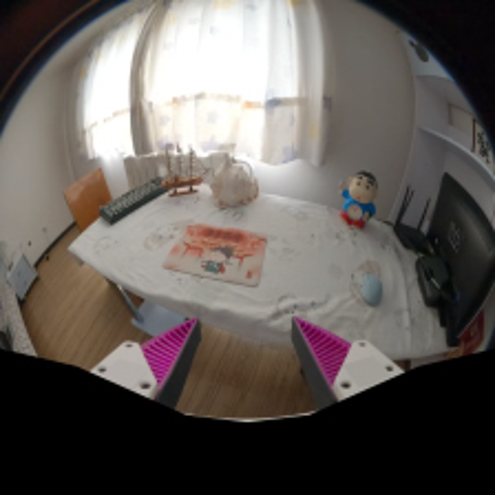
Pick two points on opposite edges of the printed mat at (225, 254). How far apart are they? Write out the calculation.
Actual size ≈ 26.2 cm
Endpoints: (175, 243), (262, 262)
Apparent size = √((262 - 175)² + (262 - 243)²) = 89 px
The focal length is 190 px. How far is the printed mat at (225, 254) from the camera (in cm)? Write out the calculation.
Distance = focal length × actual size / apparent size = 190 × 26.2 / 89 = 55.9 cm
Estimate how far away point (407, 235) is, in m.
0.598
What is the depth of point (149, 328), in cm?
94.3
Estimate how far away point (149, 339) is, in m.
0.992
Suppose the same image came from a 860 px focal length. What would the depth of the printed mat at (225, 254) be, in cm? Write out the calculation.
Distance = focal length × actual size / apparent size = 860 × 26.2 / 89 = 253.2 cm
